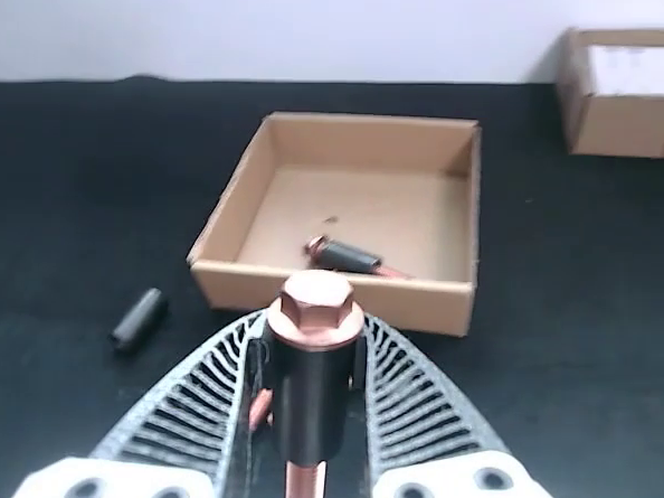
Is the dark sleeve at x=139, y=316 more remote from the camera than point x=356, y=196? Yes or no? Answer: No.
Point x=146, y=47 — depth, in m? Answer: 0.548m.
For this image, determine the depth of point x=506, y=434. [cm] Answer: 25.7cm.
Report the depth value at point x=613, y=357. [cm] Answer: 28.1cm.
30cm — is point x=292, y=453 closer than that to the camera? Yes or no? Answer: Yes.
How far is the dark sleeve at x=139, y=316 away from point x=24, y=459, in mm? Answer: 95mm.
